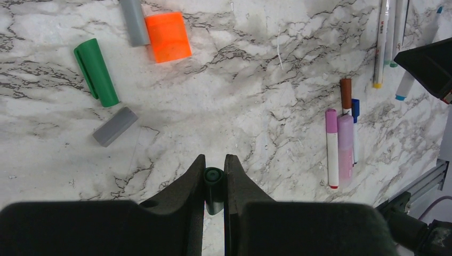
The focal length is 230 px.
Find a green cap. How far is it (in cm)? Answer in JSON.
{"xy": [87, 52], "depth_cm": 13.8}
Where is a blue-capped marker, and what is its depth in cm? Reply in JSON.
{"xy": [355, 101], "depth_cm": 30.6}
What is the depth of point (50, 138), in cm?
14.7
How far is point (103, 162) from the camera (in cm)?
16.7
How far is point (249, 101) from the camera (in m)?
0.225
